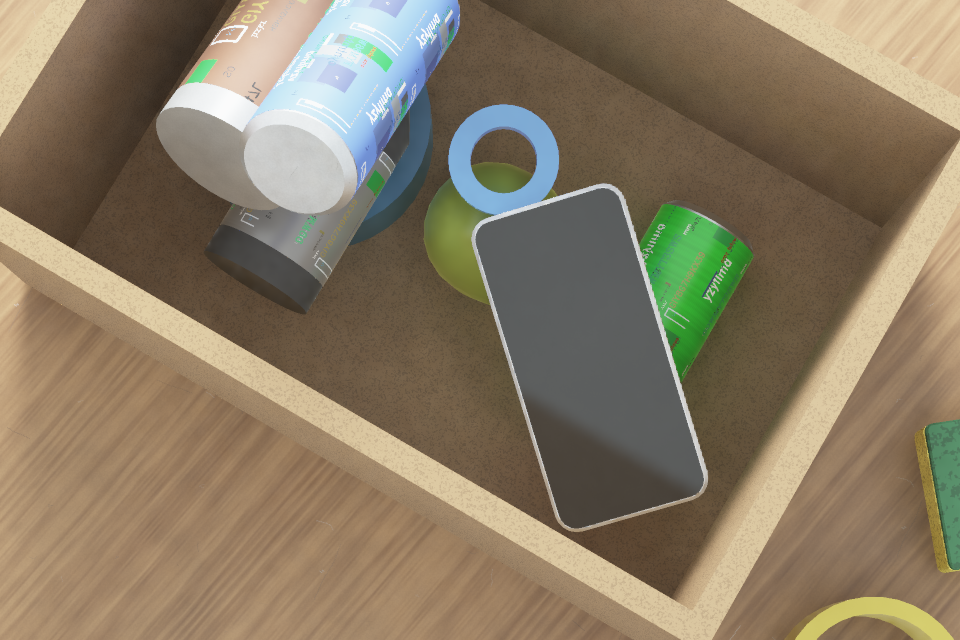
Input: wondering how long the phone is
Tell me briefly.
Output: Approximately 0.156 m.
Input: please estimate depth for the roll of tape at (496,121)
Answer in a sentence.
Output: That's 1.150 m.
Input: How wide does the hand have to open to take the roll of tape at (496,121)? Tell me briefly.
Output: Around 0.052 m across.
